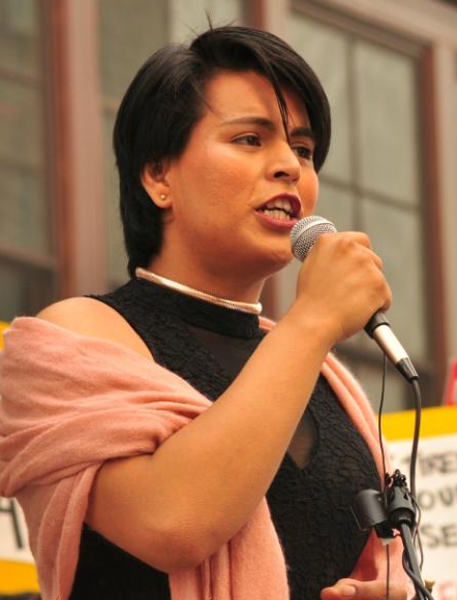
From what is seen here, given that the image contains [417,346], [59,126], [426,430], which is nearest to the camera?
[426,430]

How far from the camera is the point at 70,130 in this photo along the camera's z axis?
576 inches

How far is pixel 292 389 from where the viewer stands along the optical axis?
538 cm

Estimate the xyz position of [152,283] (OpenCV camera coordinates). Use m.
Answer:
(-0.14, -0.03, 6.13)

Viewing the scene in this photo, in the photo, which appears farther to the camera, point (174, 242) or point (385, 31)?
point (385, 31)

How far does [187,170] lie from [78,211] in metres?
8.51

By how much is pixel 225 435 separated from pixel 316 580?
55 cm

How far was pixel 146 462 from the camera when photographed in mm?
5361

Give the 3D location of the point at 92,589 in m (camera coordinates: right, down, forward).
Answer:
(-0.23, 0.49, 5.56)

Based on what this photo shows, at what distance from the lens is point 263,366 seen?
5.39 metres

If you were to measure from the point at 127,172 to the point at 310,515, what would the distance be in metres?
0.88

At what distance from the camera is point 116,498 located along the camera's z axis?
5364 mm

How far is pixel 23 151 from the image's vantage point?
14.4 meters

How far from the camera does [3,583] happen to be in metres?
10.0

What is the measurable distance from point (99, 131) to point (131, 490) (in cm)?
959

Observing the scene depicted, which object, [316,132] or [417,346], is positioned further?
[417,346]

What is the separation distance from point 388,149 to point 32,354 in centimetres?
1237

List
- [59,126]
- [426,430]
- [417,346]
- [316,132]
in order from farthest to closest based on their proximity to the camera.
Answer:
1. [417,346]
2. [59,126]
3. [426,430]
4. [316,132]

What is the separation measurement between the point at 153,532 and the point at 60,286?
9171 millimetres

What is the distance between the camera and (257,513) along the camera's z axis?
5454mm

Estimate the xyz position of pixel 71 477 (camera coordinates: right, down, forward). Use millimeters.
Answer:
(-263, 298, 5457)

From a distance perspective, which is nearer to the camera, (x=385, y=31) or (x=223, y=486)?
(x=223, y=486)

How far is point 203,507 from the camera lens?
17.2 ft
